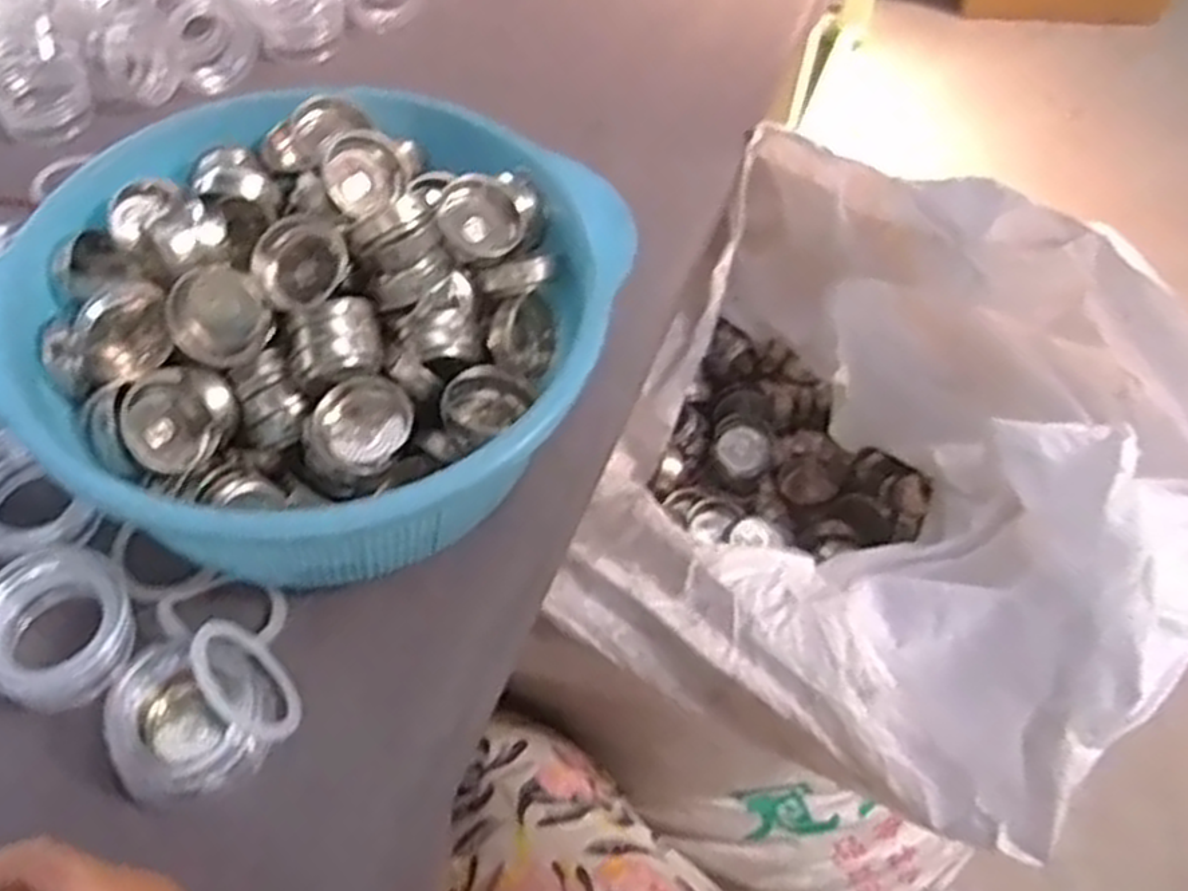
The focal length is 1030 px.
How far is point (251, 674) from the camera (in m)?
0.45
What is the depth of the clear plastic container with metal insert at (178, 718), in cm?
44.9
